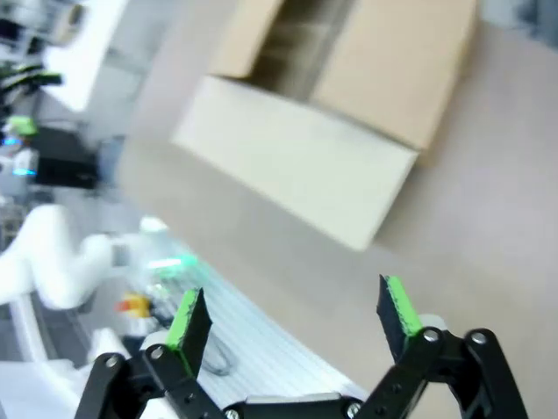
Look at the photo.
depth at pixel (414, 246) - 40.6 centimetres
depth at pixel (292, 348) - 66.1 centimetres
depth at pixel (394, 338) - 11.3 centimetres
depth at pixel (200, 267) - 80.4 centimetres
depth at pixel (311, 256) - 49.3 centimetres
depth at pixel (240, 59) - 44.0 centimetres
